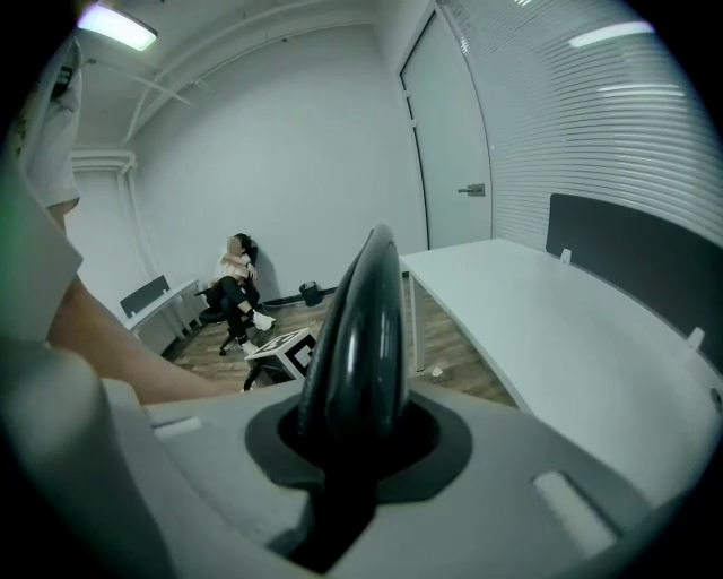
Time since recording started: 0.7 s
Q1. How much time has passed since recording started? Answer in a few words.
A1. 0.7 s

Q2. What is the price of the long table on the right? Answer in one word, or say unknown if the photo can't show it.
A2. Unknown

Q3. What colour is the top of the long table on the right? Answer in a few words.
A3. White

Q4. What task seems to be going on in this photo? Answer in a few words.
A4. Unclear, perhaps testing a hand-held gripper

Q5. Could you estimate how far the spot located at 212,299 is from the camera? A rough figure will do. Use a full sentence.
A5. The spot located at 212,299 lies at roughly 126 cm from the camera.

